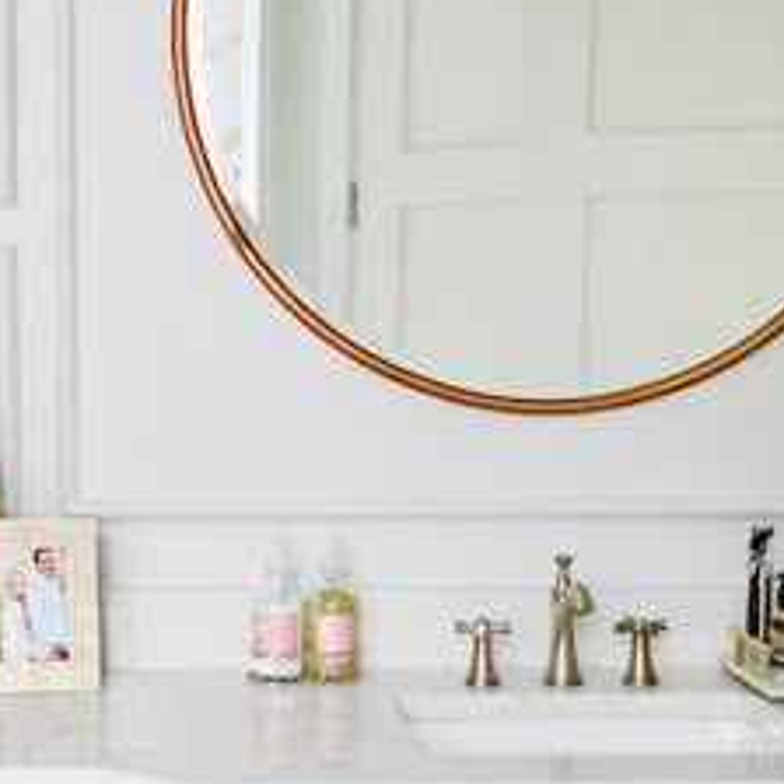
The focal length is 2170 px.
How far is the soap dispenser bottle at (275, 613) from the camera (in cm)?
246.1
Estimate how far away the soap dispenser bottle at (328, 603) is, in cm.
250.0
